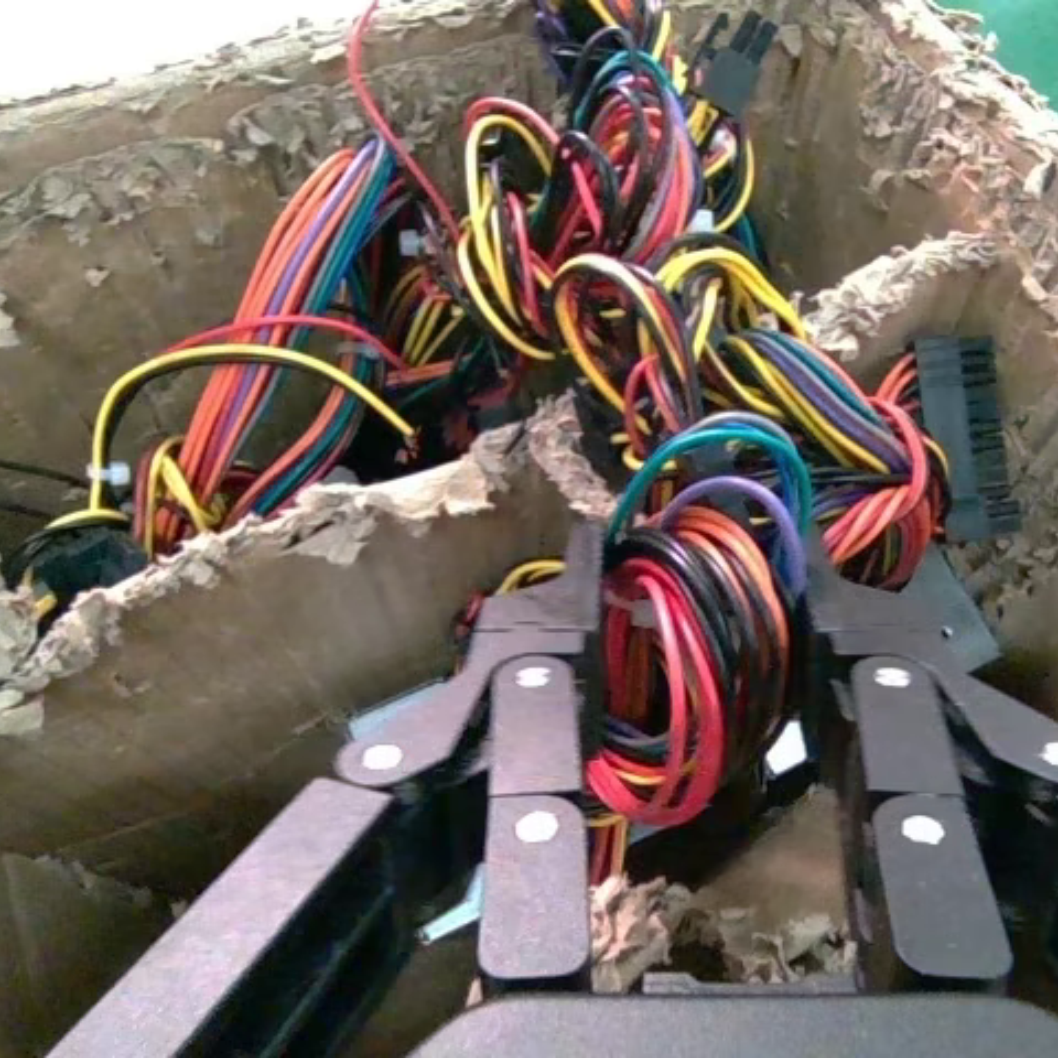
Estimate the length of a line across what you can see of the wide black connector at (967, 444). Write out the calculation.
True size ≈ 5.3 cm
Endpoints: (950, 338), (983, 538)
Size in pixels = √((983 - 950)² + (538 - 338)²) = 203 px
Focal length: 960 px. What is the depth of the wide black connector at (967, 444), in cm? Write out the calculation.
Depth = focal length · true size / size in pixels = 960 · 5.3 / 203 = 25.1 cm
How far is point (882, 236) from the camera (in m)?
0.268
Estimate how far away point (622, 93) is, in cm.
18.8
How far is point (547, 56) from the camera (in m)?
0.233
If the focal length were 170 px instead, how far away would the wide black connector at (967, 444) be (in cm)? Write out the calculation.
Depth = focal length · true size / size in pixels = 170 · 5.3 / 203 = 4.4 cm
